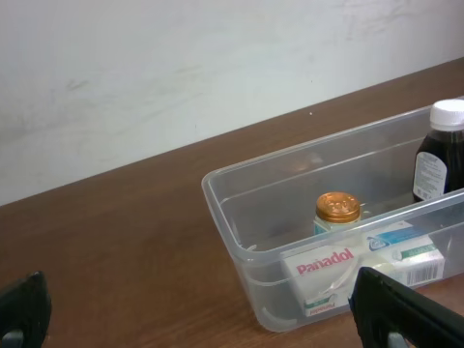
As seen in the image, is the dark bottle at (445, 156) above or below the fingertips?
above
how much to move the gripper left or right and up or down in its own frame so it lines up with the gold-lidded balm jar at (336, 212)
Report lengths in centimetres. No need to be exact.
right: 12, then down: 9
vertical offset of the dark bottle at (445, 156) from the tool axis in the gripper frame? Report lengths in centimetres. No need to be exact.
down: 4
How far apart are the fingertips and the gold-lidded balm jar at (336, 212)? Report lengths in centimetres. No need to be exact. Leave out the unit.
23
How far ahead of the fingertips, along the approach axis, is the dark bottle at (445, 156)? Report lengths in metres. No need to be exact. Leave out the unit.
0.20
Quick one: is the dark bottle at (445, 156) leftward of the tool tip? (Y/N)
N
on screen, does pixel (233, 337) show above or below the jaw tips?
below
